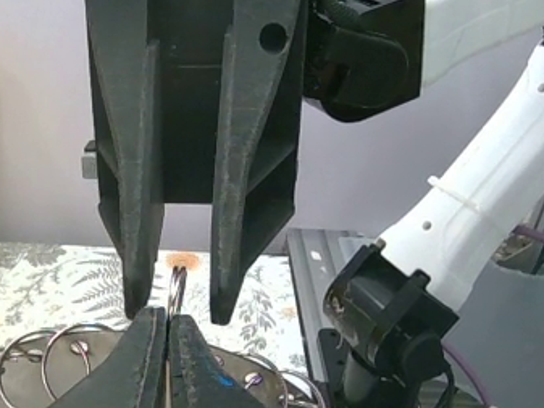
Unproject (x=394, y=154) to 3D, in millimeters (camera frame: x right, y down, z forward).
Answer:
(139, -57, 770)

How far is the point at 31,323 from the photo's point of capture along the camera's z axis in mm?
596

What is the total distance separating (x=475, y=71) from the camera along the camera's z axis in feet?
2.401

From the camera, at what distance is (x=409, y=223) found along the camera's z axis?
0.494 m

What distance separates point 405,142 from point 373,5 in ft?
1.516

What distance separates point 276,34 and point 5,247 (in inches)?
24.19

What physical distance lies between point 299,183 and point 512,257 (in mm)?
264

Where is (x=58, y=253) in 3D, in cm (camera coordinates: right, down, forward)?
(-24.6, 5.7, 70.6)

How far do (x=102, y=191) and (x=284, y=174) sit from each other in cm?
6.4

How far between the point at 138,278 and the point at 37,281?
55.1cm

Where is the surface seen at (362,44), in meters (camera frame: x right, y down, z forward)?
(0.040, -0.072, 0.301)

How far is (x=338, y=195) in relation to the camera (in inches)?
31.11

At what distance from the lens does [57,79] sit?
671 millimetres

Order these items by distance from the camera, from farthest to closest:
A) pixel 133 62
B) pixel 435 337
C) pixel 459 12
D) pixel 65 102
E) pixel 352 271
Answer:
pixel 65 102 → pixel 352 271 → pixel 435 337 → pixel 459 12 → pixel 133 62

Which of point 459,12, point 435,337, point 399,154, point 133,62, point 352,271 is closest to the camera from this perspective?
point 133,62

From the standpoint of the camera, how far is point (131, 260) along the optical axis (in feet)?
0.516

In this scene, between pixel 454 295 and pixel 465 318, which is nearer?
pixel 454 295

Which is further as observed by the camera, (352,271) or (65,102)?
(65,102)

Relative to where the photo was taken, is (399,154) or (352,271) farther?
(399,154)

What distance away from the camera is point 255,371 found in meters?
0.574

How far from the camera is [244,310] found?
656mm

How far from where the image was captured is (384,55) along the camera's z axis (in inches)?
12.11

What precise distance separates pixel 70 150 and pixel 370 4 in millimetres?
482
